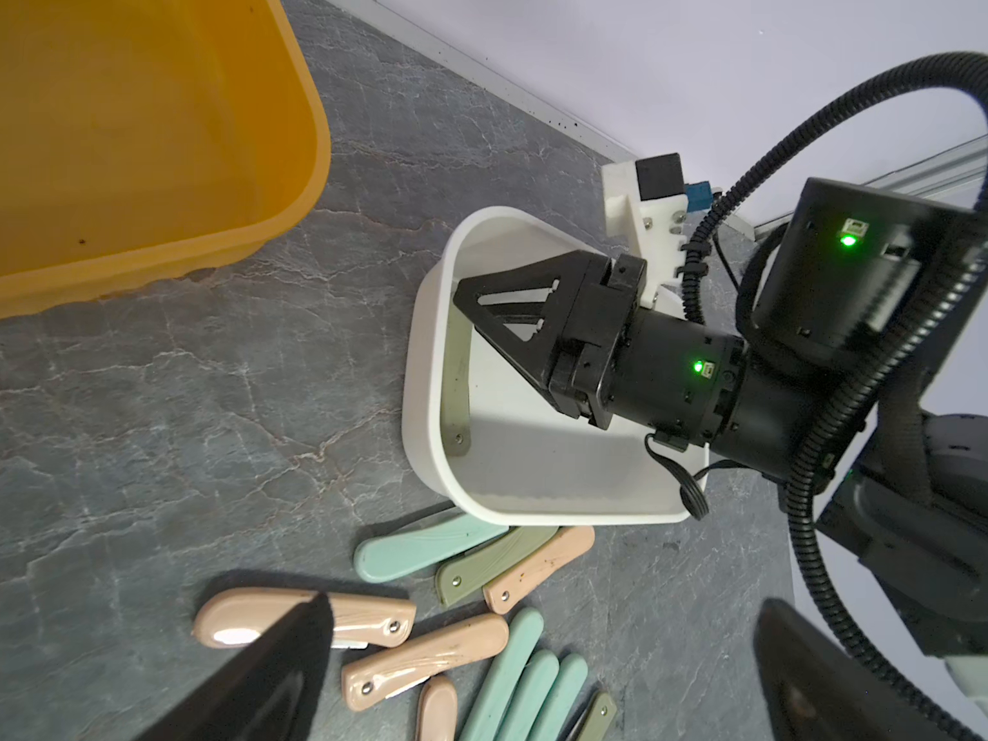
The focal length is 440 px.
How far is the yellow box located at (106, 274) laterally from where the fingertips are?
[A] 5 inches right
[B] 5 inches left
B
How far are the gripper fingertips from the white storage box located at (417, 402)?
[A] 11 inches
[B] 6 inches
B
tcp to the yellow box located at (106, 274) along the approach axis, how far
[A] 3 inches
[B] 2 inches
A
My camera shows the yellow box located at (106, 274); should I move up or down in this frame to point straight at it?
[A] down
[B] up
B
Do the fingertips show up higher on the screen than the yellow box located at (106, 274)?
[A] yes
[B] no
B
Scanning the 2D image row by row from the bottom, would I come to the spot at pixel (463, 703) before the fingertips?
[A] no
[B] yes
B
